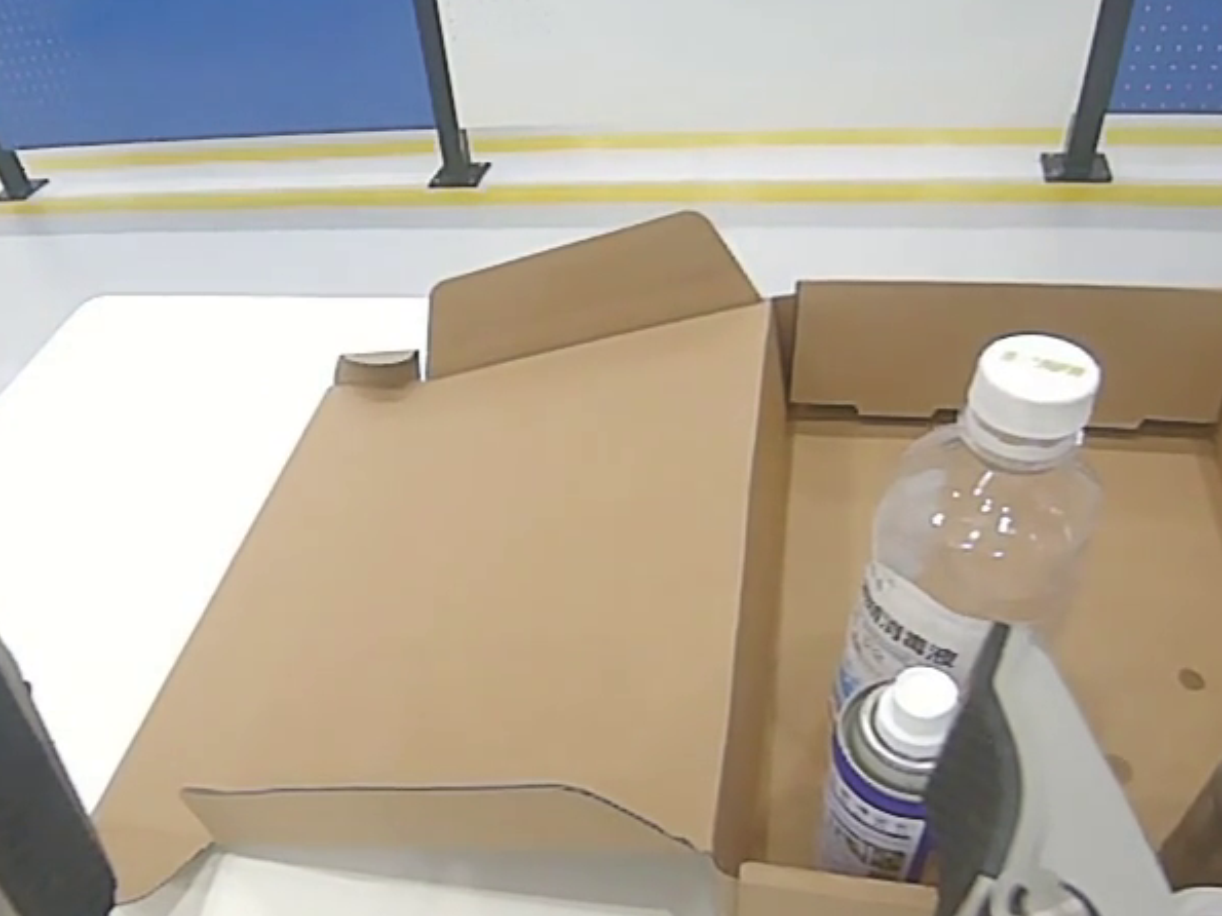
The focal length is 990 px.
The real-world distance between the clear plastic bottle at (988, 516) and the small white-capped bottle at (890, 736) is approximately 3 inches.
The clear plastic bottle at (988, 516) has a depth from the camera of 11 inches.
